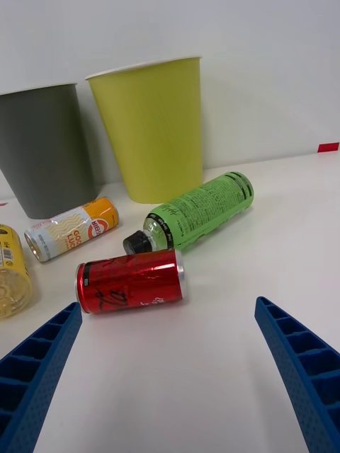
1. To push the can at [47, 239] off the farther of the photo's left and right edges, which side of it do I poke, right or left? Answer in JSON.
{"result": "left"}
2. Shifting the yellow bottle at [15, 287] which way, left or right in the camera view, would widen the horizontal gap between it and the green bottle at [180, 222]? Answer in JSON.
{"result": "left"}
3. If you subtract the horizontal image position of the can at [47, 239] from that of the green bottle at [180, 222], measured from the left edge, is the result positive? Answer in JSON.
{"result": "yes"}
